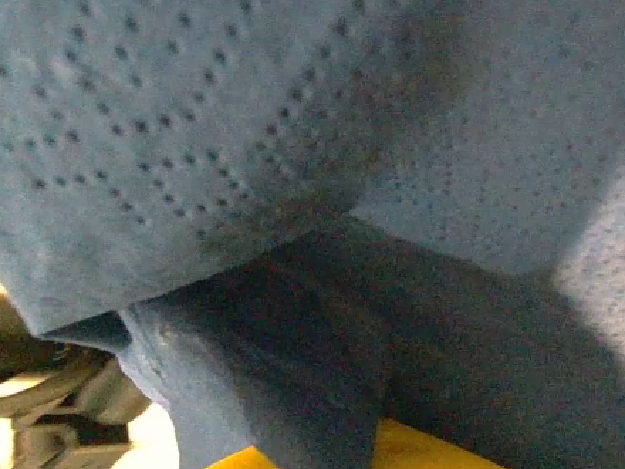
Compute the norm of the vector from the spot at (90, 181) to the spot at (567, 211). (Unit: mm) 54 mm
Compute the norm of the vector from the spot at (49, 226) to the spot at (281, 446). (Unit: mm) 37 mm
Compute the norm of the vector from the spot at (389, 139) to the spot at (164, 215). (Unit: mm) 27 mm
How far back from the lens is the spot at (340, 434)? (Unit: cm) 6.9 cm
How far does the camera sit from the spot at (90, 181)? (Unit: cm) 6.1 cm
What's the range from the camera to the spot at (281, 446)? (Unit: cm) 6.7 cm
